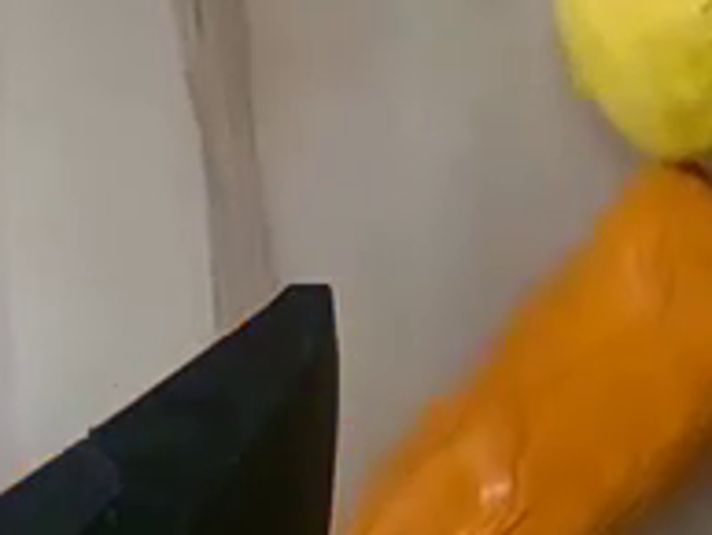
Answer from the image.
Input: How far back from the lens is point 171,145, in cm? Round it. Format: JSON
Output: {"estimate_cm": 23}
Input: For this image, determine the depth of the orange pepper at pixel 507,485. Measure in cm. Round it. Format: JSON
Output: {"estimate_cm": 18}
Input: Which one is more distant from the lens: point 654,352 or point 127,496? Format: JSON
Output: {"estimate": "point 654,352"}
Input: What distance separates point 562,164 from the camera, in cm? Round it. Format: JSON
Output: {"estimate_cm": 20}
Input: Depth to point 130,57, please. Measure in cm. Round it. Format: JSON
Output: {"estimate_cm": 23}
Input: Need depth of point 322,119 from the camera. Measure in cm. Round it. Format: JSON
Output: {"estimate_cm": 22}
